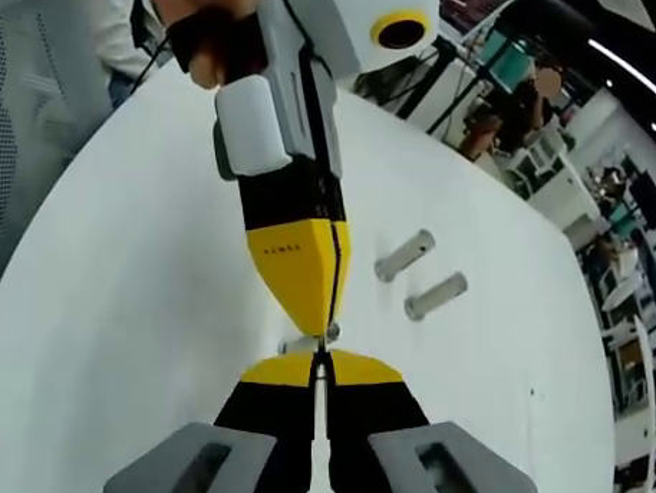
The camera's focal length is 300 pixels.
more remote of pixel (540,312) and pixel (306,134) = Pixel (540,312)
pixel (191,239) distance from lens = 22 centimetres
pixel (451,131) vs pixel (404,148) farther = Pixel (451,131)
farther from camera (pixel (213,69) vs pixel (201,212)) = Pixel (201,212)
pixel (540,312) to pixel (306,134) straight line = 54 centimetres
